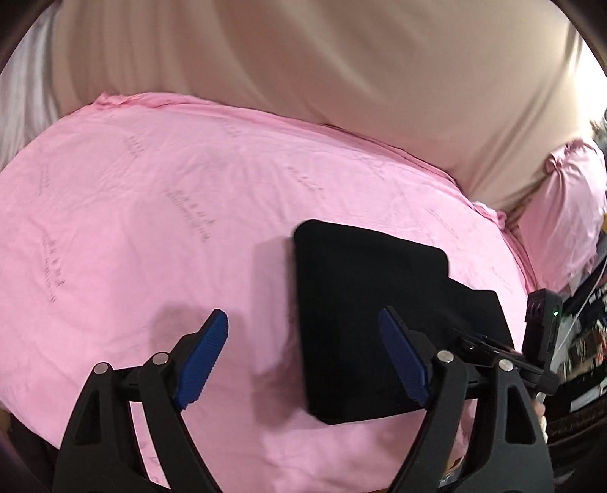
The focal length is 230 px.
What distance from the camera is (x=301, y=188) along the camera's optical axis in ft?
1.229

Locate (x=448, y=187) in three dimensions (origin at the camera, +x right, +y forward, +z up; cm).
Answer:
(41.5, 56.5, 17.2)

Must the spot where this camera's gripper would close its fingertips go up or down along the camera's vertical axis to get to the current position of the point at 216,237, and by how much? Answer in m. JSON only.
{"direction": "up", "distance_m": 0.046}

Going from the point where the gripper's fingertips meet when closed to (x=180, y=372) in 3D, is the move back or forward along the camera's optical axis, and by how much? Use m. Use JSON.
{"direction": "back", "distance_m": 0.068}

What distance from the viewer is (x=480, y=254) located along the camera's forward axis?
1.527ft

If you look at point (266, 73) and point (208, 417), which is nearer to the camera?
point (208, 417)

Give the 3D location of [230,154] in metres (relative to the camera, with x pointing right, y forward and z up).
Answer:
(-0.133, 0.372, 0.163)

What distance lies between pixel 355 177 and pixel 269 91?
0.265 meters

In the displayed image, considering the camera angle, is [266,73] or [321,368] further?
[266,73]

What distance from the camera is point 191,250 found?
0.819ft

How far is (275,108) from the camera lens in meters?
0.451

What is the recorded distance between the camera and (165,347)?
0.175m

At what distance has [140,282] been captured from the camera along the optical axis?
202 mm

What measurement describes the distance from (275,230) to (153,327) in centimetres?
19.4

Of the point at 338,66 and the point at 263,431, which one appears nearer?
the point at 263,431

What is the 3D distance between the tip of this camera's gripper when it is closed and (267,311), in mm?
123

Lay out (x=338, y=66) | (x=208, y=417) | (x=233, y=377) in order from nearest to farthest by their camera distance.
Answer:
1. (x=208, y=417)
2. (x=233, y=377)
3. (x=338, y=66)

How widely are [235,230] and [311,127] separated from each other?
34.6 cm

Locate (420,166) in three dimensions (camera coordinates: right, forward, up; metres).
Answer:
(0.330, 0.577, 0.231)

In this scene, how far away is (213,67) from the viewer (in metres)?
0.343

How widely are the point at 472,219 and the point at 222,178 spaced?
0.664 metres

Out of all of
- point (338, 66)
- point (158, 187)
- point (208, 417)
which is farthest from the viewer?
point (338, 66)

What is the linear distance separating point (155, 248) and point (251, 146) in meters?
0.268

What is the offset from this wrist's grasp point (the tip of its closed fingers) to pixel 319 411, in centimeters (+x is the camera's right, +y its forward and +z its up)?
(1.3, 4.4, -11.7)

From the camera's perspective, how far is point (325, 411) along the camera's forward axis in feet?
0.570

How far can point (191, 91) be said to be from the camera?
1.296 feet

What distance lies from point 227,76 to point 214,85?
1.55 inches
